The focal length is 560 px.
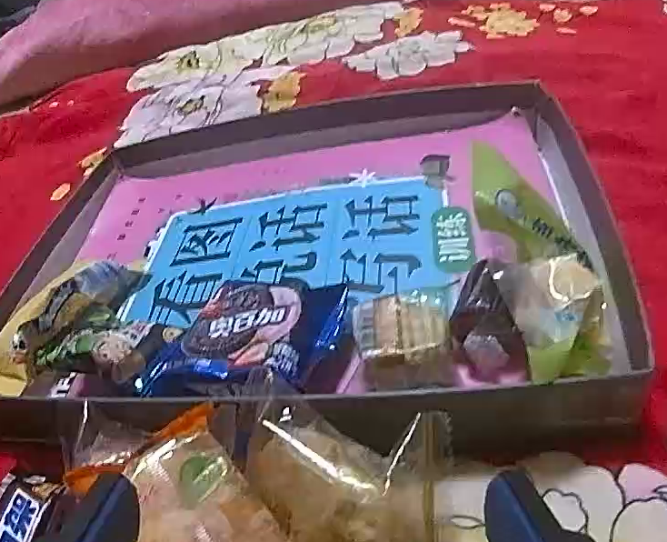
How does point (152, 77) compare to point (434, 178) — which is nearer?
point (434, 178)

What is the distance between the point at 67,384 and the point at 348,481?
0.13 meters

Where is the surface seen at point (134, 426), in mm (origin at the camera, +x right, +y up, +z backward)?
(-73, -56, -190)

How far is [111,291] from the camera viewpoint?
27.8 centimetres

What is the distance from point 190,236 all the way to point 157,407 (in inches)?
5.99

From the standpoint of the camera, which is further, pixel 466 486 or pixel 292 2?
pixel 292 2

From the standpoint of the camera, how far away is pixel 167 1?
635 millimetres

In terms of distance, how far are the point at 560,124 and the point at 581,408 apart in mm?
177

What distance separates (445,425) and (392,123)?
0.24m

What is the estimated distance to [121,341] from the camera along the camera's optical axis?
0.707 ft

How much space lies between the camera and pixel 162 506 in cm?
13.3

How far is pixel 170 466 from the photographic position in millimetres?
142

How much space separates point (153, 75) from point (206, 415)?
508 millimetres

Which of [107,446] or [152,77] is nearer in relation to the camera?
[107,446]

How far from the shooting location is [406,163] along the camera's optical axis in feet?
1.06

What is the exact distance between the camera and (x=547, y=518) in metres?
0.09

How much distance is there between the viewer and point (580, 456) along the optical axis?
0.542ft

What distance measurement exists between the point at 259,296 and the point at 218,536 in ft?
0.35

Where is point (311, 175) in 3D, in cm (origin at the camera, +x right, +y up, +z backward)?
(-1.3, 5.8, -33.5)

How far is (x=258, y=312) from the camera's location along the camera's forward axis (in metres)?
0.21

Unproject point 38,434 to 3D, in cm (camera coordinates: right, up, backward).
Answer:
(-13.0, -6.9, -21.4)

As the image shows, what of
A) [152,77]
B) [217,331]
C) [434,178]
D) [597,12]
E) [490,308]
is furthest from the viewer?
[152,77]

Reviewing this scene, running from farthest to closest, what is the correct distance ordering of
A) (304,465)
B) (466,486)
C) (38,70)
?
(38,70), (466,486), (304,465)
